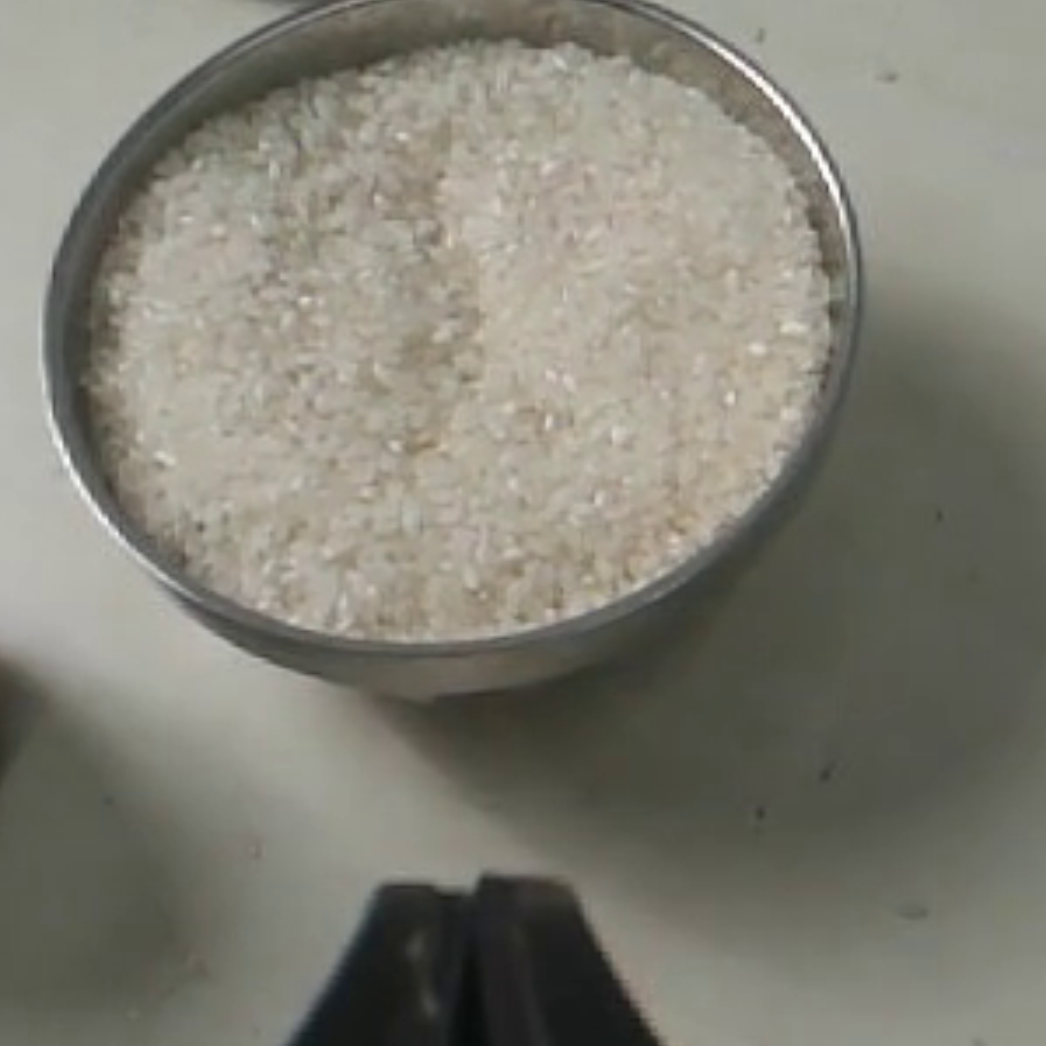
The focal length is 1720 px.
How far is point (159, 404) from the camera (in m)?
0.29
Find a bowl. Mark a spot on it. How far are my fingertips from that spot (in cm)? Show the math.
Where the fingertips would meet: pixel (477, 1002), depth ≈ 12.0 cm
Bowl: pixel (362, 29), depth ≈ 32.4 cm
Ahead = object depth - fingertip depth = 32.4 - 12.0 = 20.4 cm
Right of the fingertips ≈ -2.2 cm
Down from the fingertips ≈ -12.8 cm
Straight-line distance = sqrt(ahead^2 + right^2 + down^2) = sqrt(20.4^2 + (-2.2)^2 + (-12.8)^2) = 24.2 cm
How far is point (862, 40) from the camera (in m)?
0.39
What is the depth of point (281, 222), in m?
0.31
